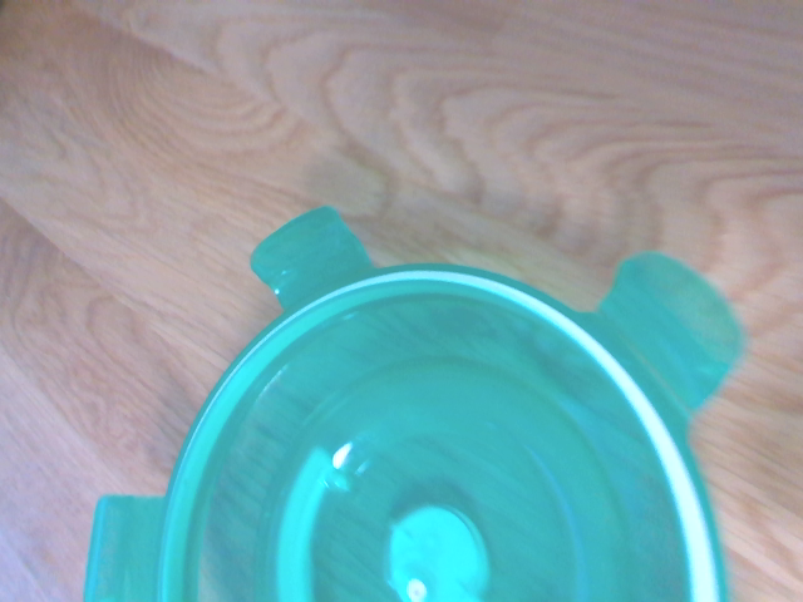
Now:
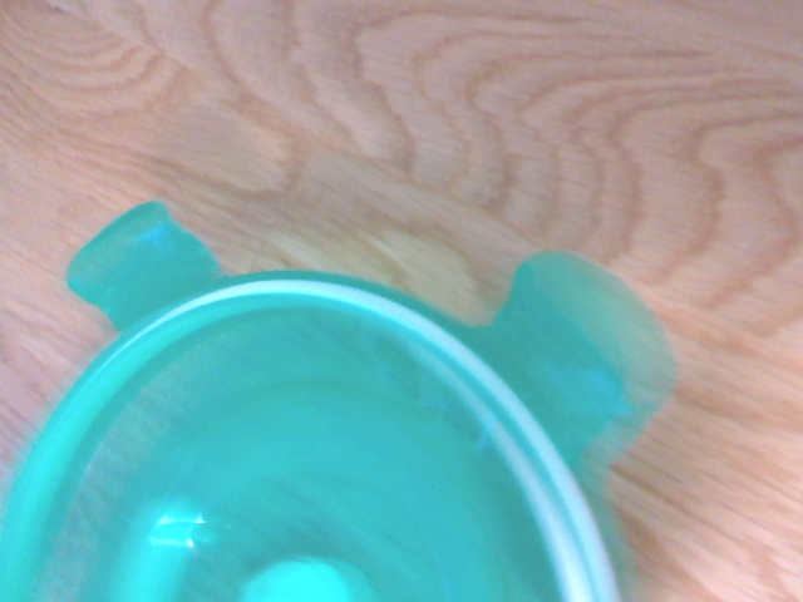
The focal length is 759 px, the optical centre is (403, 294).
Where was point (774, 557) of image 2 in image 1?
[751, 502]
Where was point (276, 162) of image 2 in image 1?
[373, 194]
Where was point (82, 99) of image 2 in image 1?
[217, 140]
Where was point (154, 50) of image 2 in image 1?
[279, 106]
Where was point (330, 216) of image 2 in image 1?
[414, 236]
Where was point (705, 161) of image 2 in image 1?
[710, 203]
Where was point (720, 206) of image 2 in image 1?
[720, 237]
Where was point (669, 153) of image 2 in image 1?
[682, 197]
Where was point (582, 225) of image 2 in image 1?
[614, 248]
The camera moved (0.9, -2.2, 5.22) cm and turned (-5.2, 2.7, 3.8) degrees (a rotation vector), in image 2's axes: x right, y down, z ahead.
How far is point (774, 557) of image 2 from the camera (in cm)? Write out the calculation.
In image 1: (751, 502)
Lens distortion: small
Without the rotation = (751, 502) rotated by (5.2, -2.7, -3.8) degrees = (713, 405)
Shift in y = 405 - 557 = -152 px
Pixels from centre = 405 - 294 = 111 px
Depth = (focal length * move down - pixels from centre * move ahead) / shift = (759 * (-2.2) - 111 * 5.22) / (-152) = (-1669.8 - 579.42) / (-152) = -2249.22 / (-152) = 14.8 cm
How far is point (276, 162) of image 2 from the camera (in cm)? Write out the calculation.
In image 1: (373, 194)
Lens distortion: small
Without the rotation = (373, 194) rotated by (5.2, -2.7, -3.8) degrees = (327, 126)
Shift in x = 327 - 276 = 51 px
Pixels from centre = 327 - 403 = -76 px
Depth = (focal length * move right - pixels from centre * move ahead) / shift = (759 * 0.9 - (-76) * 5.22) / 51 = (683.1 - (-396.72)) / 51 = 1079.82 / 51 = 21.2 cm
